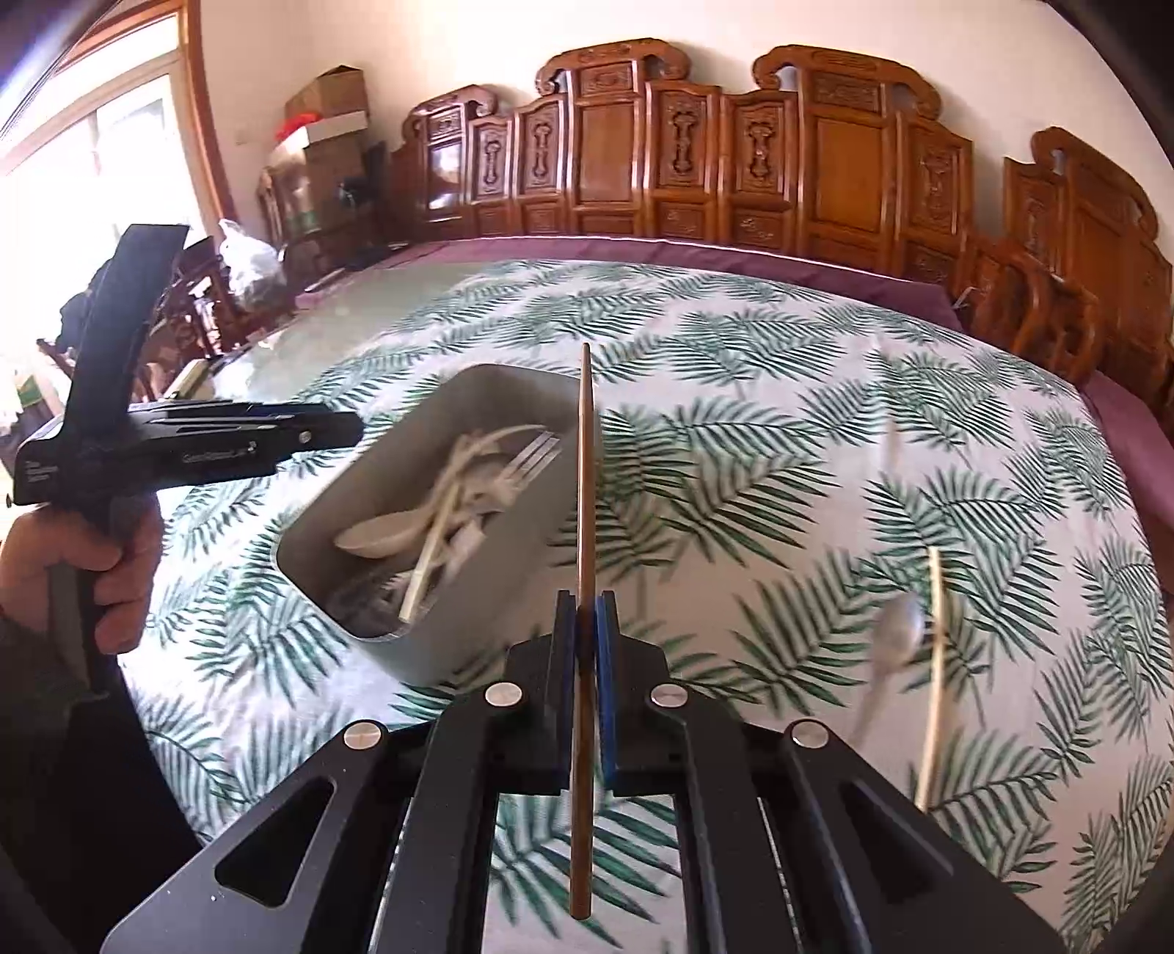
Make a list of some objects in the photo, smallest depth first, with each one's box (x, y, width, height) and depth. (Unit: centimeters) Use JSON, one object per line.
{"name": "light wooden chopstick", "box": [914, 547, 33, 265], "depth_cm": 15.0}
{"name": "metal spoon", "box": [849, 592, 76, 159], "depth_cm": 18.8}
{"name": "light wooden chopstick", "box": [399, 479, 63, 144], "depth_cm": 21.3}
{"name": "beige spoon", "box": [335, 425, 207, 134], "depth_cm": 25.0}
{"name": "metal fork", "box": [497, 431, 63, 64], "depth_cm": 28.1}
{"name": "cardboard box", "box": [277, 365, 301, 320], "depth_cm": 29.4}
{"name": "cardboard box", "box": [267, 112, 100, 128], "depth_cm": 123.5}
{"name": "clear plastic bag", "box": [219, 219, 67, 92], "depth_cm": 132.9}

